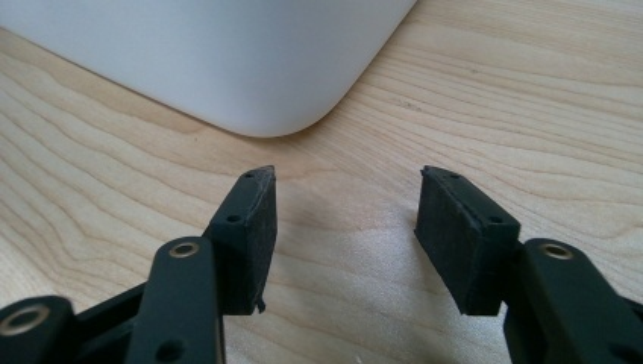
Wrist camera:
Say the depth of point 526,340. Tell me briefly.
I'd say 6.2 cm.
Checking: how far is point 425,181 from point 536,90? Tell me briefly.
Somewhere around 8.4 cm.
What's the camera's distance to point 373,61? Tell me briefly.
I'd estimate 15.2 cm.
Which object lies further away from the lens, point 425,181 or point 419,228? Tell me briefly.
Point 419,228 lies farther out.
Please report the distance between the lens and point 185,335. Tell me briefly.
4.8 cm, roughly.
What distance separates point 604,17 from point 373,61? Tell me briefly.
About 10.9 cm, straight-line.
How far back from the lens is point 604,17? Tell me briefly.
Roughly 15.3 cm from the viewpoint.
Point 526,340 is how far from point 185,335? Tell me briefly.
6.1 cm or so.
